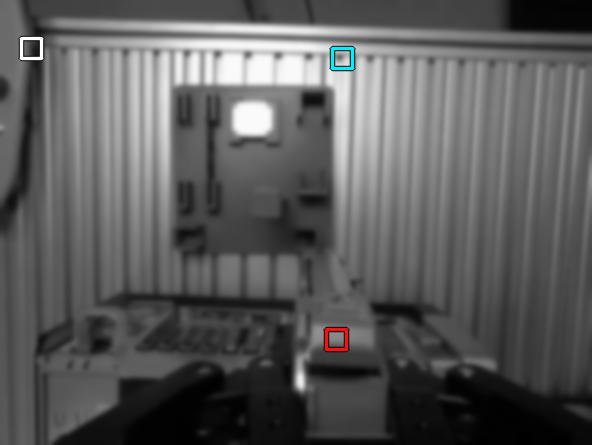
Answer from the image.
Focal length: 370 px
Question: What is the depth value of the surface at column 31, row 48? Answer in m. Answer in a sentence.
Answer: The camera is 0.440 m from the surface at column 31, row 48.

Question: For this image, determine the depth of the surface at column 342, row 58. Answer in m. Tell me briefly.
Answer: Depth: 0.472 m.

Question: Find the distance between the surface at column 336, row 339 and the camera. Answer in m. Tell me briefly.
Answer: Approximately 0.110 m.

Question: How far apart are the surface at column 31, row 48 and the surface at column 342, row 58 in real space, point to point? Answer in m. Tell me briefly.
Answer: approx 0.383 m

